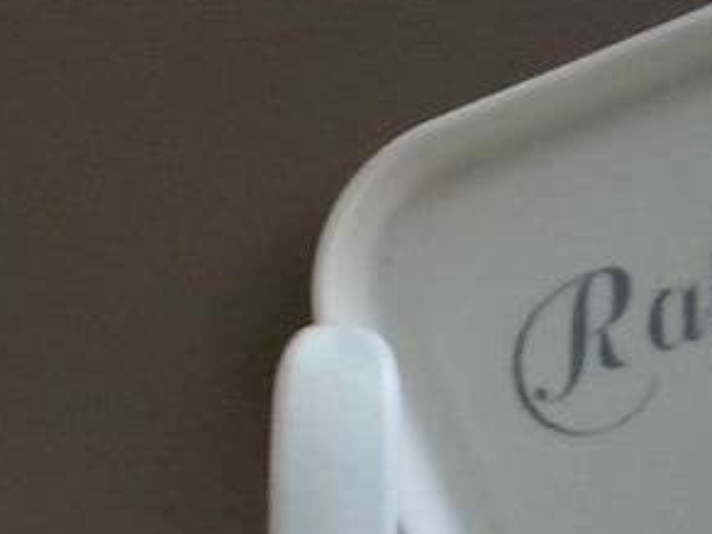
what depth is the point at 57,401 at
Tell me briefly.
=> Maybe 23.3 cm.
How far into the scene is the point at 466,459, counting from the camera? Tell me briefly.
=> The depth is 21.7 cm.
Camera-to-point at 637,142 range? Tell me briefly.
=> 20.9 cm or so.
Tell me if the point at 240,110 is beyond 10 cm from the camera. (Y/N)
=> Y
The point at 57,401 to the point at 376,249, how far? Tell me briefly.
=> Somewhere around 7.6 cm.
